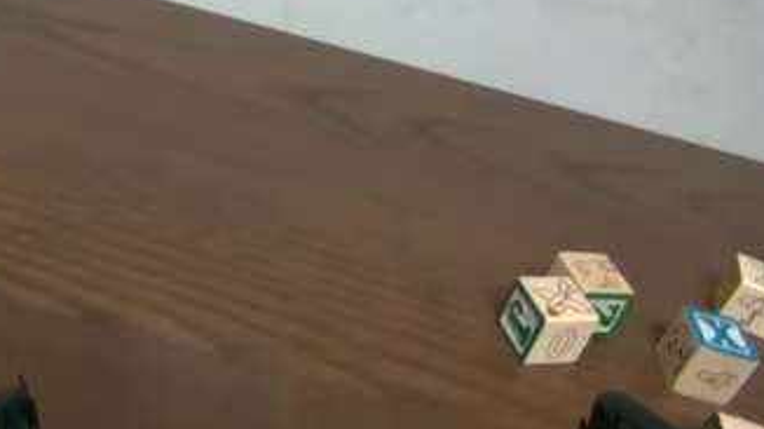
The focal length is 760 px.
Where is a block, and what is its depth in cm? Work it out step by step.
Location: (706, 350)
Opposite edges: (693, 397), (721, 315)
Apparent size = √((721 - 693)² + (397 - 315)²) = 87 px
Physical size ≈ 4.2 cm
Depth = focal length · physical size / apparent size = 760 · 4.2 / 87 = 36.7 cm
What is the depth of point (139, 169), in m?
0.411
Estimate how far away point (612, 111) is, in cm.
60.6
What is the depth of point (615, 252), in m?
0.457
